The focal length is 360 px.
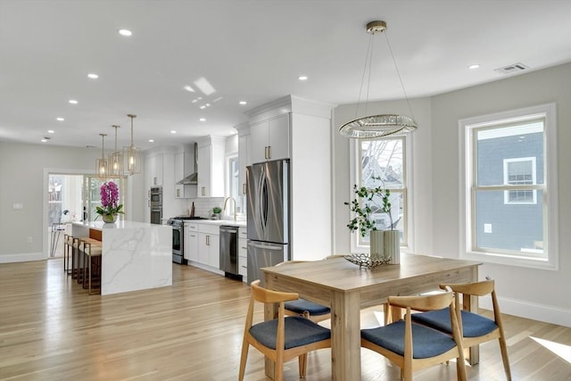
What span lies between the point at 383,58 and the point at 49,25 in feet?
9.40

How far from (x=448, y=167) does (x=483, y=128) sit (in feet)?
1.97

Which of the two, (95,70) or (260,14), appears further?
(95,70)

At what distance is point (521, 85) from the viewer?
4.04 meters

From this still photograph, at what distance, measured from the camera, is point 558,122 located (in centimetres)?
376

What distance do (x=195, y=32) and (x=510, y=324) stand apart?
13.5ft

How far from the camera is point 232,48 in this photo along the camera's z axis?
10.7 feet

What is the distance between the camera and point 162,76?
3943 millimetres

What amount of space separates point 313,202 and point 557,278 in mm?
2864

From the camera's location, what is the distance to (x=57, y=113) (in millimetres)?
5582

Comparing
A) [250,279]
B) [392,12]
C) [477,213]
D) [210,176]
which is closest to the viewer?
[392,12]

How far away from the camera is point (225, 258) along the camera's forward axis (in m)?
6.18

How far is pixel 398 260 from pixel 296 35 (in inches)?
79.8

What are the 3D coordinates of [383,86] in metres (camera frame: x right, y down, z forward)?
(1.19, -1.27, 4.40)

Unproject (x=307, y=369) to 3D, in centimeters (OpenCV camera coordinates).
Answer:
(17, 136, 276)

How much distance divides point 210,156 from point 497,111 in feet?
16.9

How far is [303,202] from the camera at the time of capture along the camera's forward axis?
4965 millimetres

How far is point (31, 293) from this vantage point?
516 cm

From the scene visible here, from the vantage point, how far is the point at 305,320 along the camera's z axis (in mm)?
2480

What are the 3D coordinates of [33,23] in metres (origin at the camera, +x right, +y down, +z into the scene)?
(-1.93, -1.28, 2.77)

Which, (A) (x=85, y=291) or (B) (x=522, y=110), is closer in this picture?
(B) (x=522, y=110)

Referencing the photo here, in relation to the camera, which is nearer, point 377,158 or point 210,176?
point 377,158

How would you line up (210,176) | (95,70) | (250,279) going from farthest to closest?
(210,176)
(250,279)
(95,70)
